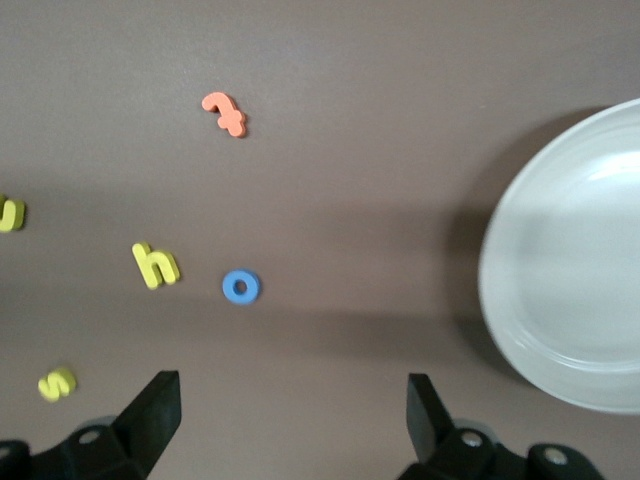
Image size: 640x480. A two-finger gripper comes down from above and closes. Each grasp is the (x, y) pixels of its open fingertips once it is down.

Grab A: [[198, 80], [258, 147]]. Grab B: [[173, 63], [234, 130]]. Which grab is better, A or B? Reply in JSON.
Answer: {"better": "A", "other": "finger_hits_object"}

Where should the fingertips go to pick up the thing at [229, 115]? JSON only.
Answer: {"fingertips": [[208, 134], [250, 93]]}

